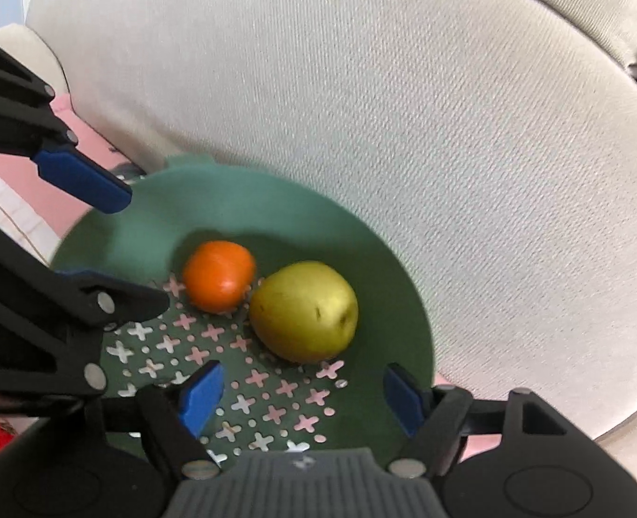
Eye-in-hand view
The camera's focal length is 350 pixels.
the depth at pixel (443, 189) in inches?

7.6 inches

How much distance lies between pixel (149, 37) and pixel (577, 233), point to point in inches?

13.6 inches

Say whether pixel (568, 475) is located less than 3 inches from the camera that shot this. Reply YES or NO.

YES

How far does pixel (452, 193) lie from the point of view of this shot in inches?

7.6 inches

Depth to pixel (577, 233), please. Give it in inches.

6.7 inches

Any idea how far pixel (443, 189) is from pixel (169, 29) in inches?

9.4 inches

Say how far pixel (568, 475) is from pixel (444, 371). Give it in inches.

8.4 inches

